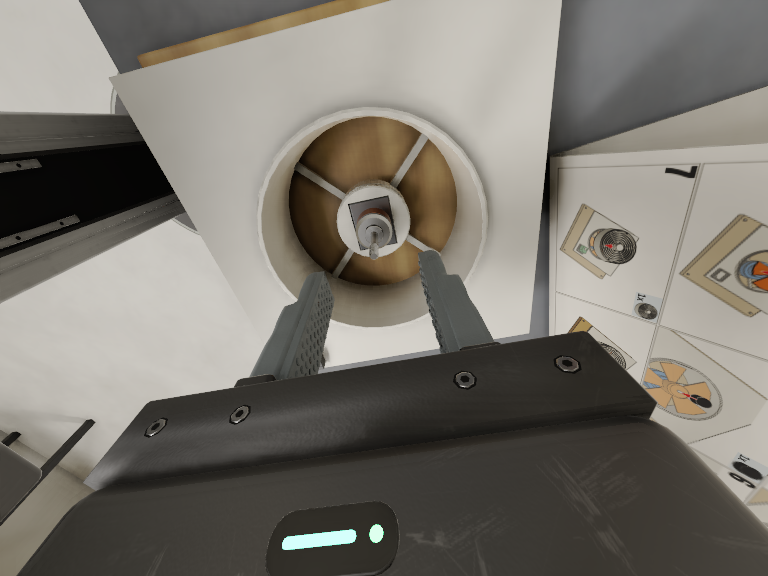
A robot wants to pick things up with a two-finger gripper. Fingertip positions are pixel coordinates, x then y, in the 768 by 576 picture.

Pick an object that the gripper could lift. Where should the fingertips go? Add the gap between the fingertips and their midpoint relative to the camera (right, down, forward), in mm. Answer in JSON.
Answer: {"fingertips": [[355, 84], [361, 140]], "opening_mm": 27, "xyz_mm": [-14, -99, 156]}

